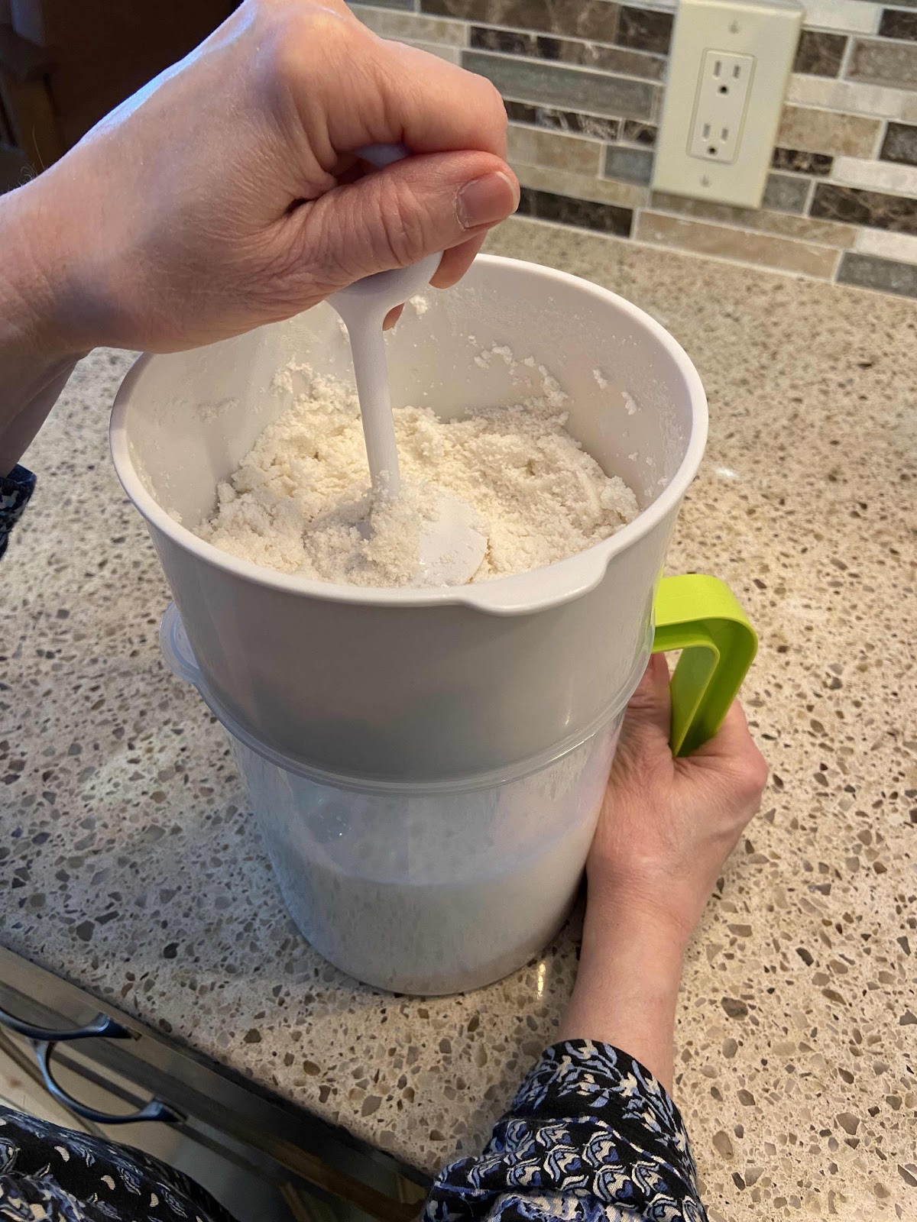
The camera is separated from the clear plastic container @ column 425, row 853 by 439 mm.
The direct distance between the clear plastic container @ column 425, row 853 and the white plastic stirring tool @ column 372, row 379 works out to 155 mm.
